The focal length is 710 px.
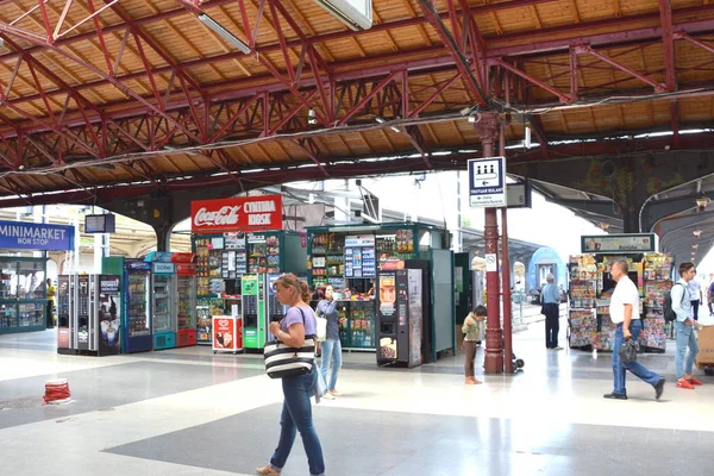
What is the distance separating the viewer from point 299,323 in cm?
532

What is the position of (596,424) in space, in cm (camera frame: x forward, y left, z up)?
(764, -259, -201)

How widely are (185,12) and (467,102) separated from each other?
6425 millimetres

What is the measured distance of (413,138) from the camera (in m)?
16.0

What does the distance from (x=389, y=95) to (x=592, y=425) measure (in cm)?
933

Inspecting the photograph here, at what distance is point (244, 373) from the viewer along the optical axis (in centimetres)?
1228

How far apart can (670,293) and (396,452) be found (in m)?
5.64

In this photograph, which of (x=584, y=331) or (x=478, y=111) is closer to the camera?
(x=478, y=111)

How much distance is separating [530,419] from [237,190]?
544 inches

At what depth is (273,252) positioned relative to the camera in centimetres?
1647

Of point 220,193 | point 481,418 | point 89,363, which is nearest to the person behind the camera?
point 481,418

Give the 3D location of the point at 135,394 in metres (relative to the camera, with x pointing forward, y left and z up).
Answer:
(10.14, 3.18, -2.24)

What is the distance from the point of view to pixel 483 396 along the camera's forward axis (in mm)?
9555

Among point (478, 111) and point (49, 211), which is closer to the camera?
point (478, 111)

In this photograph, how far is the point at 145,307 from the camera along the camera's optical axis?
53.3ft

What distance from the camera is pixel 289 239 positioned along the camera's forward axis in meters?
16.7

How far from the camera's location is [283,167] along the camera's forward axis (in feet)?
65.1

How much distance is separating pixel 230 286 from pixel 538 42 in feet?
30.7

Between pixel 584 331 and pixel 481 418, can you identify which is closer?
pixel 481 418

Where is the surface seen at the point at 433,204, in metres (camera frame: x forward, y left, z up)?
(41.31, -4.48, 1.98)

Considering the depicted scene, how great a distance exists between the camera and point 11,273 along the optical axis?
21781 mm

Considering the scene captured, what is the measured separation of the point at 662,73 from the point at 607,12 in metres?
3.12

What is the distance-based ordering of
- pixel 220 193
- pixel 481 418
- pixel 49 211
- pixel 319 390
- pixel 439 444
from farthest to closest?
pixel 49 211 > pixel 220 193 > pixel 481 418 > pixel 439 444 > pixel 319 390
